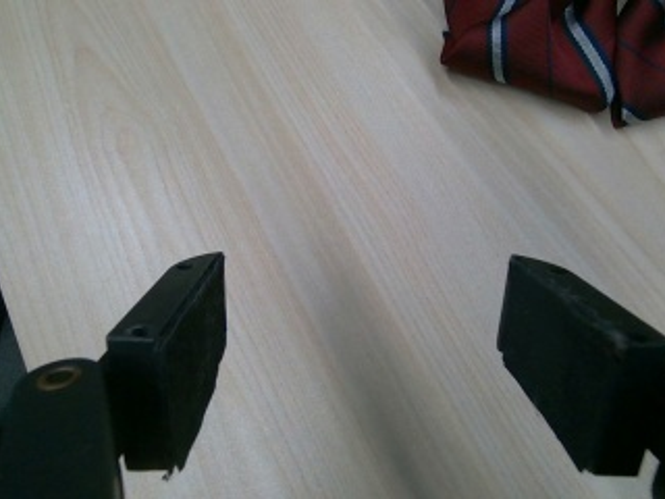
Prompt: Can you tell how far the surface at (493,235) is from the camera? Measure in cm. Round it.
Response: 17 centimetres.

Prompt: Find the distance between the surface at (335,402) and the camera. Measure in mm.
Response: 161 millimetres.

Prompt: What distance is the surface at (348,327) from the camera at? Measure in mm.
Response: 167 millimetres.

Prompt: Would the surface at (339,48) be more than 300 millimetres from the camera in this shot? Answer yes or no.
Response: No.

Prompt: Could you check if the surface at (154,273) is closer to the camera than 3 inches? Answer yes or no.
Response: No.

